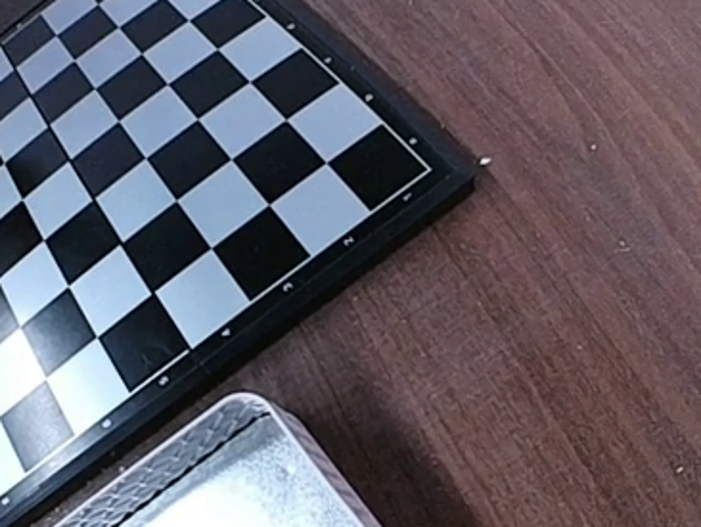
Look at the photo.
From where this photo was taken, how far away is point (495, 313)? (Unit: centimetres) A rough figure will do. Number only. 27
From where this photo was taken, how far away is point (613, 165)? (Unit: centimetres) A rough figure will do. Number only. 29
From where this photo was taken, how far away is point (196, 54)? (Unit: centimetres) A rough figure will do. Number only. 32
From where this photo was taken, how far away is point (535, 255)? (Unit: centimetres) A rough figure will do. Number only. 27
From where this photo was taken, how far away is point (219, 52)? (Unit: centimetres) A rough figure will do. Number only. 32
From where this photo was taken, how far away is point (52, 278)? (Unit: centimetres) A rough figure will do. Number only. 28
